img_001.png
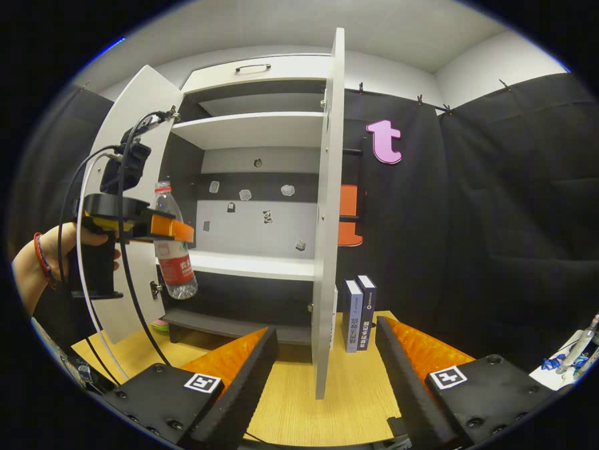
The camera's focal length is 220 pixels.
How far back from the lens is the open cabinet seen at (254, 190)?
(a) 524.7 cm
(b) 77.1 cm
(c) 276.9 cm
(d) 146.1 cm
b
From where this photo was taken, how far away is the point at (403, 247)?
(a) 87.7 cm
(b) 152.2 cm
a
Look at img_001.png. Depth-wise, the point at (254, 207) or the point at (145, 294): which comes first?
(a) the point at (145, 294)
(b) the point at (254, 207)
a
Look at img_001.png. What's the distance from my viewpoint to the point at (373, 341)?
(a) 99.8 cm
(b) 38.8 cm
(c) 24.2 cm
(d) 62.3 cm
d
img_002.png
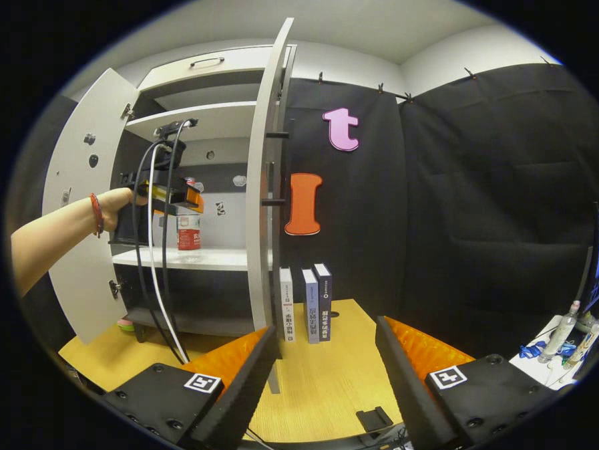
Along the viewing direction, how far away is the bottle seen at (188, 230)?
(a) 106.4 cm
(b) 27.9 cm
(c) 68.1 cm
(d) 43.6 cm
d
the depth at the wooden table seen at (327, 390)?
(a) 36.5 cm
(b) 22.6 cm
a
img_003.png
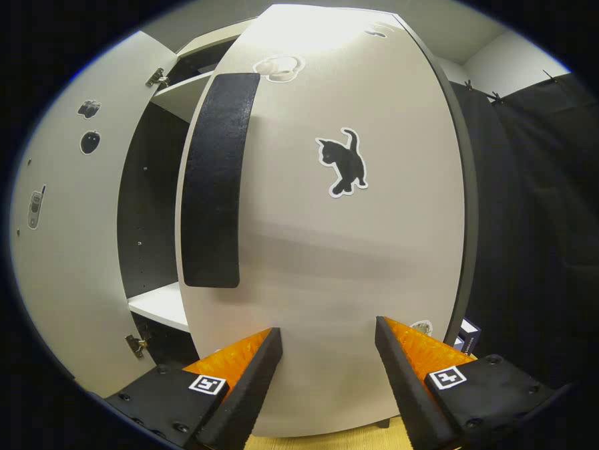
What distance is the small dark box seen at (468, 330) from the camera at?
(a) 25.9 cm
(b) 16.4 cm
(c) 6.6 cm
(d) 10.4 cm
a
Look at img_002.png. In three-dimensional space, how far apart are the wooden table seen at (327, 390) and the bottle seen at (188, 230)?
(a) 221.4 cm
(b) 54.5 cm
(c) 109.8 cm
b
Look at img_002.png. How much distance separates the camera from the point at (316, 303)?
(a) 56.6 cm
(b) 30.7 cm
a
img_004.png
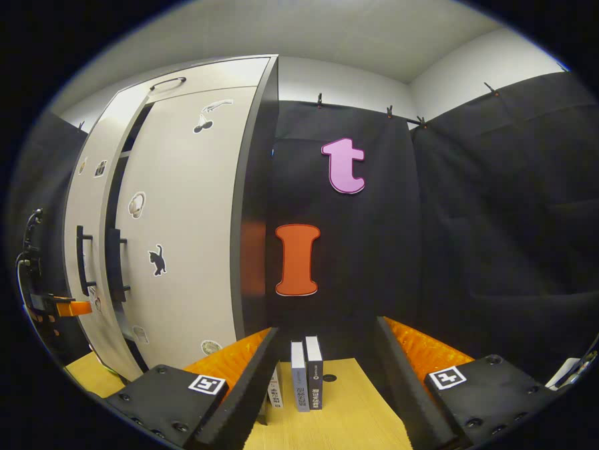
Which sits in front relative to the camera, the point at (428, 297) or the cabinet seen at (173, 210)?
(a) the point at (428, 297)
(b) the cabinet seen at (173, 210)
b
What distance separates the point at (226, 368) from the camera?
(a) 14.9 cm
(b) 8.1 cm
b
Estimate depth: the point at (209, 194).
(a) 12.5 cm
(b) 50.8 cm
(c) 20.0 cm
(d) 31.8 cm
d
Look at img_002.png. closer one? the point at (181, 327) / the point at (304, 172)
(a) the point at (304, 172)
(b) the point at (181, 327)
b
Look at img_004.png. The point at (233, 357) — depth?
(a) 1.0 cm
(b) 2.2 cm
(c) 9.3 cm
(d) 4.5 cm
c
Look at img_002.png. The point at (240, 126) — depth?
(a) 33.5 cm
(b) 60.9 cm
b
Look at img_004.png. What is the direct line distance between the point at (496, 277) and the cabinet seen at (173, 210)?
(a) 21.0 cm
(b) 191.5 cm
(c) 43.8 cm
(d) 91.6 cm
d
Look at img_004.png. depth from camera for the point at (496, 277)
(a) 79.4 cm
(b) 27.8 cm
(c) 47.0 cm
c
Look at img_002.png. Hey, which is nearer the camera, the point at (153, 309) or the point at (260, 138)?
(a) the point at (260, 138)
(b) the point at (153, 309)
a
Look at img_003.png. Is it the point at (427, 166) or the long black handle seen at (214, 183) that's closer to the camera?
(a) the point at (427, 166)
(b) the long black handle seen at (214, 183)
b
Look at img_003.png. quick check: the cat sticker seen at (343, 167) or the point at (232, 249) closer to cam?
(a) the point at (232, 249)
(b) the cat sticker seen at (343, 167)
a
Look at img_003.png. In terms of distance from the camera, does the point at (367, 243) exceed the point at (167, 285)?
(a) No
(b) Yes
a
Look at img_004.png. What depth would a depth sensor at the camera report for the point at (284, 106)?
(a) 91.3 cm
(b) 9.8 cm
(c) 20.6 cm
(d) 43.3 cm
a
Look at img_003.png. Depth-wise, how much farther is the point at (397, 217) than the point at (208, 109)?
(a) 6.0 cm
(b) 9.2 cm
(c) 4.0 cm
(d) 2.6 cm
c
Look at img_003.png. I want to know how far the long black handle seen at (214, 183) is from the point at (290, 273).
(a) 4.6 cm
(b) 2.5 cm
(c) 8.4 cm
c
